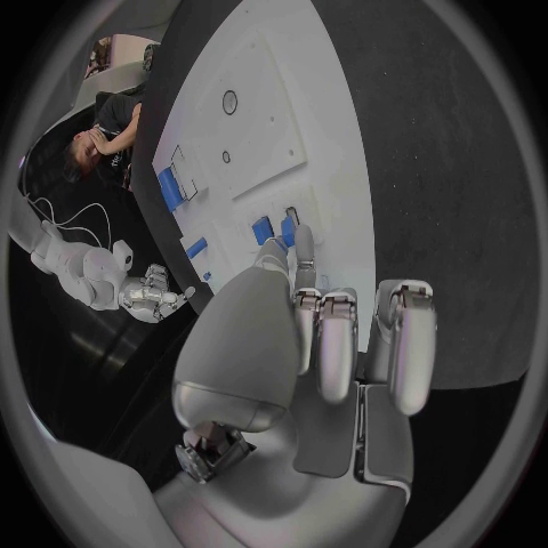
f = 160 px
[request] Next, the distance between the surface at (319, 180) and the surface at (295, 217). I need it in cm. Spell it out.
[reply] Four centimetres
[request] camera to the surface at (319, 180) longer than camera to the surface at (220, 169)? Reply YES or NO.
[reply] NO
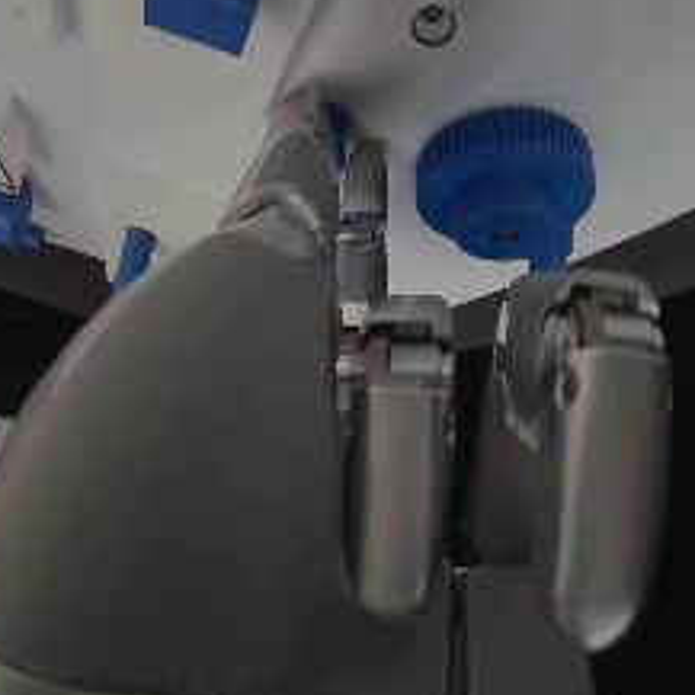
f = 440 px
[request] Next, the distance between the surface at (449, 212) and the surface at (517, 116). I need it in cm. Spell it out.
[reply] Four centimetres
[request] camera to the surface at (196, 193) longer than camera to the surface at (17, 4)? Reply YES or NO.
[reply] YES
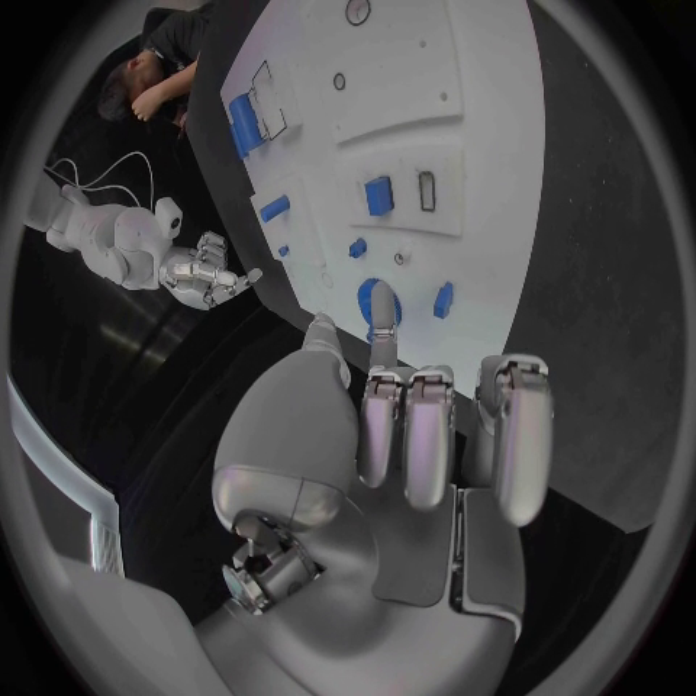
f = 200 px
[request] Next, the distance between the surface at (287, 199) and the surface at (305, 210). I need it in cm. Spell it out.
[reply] Three centimetres
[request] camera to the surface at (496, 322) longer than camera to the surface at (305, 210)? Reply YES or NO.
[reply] NO
